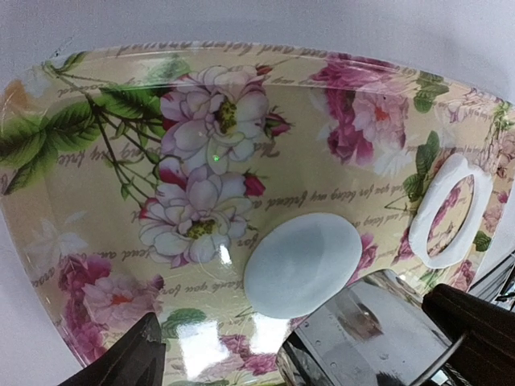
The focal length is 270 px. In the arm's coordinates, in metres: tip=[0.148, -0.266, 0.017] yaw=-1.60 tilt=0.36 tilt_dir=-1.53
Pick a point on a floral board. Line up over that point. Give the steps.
Floral board: at (154, 158)
Going straight down, the gripper lands at: (237, 297)
Offset right in the image ≈ -0.023 m
Offset up in the image ≈ 0.061 m
Image right, in the arm's axes = (cos(yaw), sin(yaw)) = (cos(-1.60), sin(-1.60)) = (-0.029, -1.000)
Image up, in the arm's axes = (-sin(yaw), cos(yaw)) = (1.000, -0.029)
Move = offset right · image right + offset up · image up = -0.023 · (-0.029, -1.000) + 0.061 · (1.000, -0.029) = (0.062, 0.021) m
Target = tip + move = (0.148, -0.266) + (0.062, 0.021) = (0.210, -0.245) m
Length of the move = √(0.062² + 0.021²) = 0.065 m
Lined up before the move (within 0.02 m)? 0.065 ≥ 0.02, so no
